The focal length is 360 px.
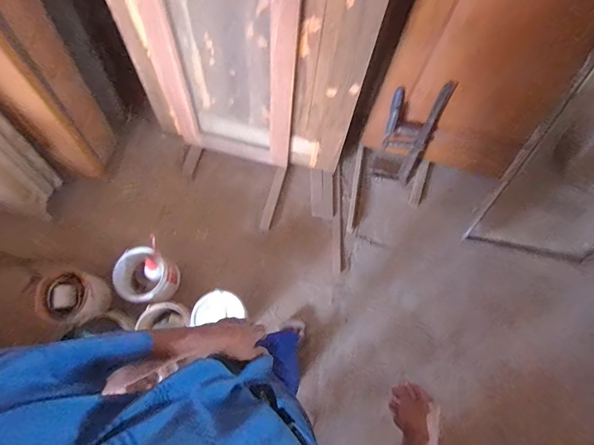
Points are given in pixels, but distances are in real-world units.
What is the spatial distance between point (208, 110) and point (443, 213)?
1.044 meters

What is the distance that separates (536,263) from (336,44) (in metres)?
1.197

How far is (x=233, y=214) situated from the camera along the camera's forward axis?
1.477m

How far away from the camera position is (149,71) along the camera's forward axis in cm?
127.5

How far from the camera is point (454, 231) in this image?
149.1cm

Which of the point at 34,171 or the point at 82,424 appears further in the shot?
the point at 34,171

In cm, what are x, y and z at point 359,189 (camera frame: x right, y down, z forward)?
(27.1, -14.1, 155.6)

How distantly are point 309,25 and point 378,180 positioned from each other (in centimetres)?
75.8

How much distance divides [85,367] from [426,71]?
51.35 inches

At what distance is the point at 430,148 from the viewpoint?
1.506 meters

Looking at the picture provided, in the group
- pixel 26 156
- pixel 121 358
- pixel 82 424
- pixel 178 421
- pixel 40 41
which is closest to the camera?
pixel 82 424

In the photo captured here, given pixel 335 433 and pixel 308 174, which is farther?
pixel 308 174

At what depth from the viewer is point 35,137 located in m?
1.330

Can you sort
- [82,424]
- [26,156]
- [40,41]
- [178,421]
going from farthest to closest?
1. [26,156]
2. [40,41]
3. [178,421]
4. [82,424]

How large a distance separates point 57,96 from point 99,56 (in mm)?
212

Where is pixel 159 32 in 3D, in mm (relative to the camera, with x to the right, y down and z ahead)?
(-436, -603, 1132)

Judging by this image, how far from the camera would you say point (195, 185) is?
5.010ft

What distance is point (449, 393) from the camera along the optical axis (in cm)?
132.4

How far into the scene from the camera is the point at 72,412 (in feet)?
0.814

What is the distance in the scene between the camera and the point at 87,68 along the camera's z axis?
4.418 ft

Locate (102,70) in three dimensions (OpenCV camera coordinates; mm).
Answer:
(-749, -587, 1379)

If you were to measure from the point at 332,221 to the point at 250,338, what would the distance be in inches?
35.29
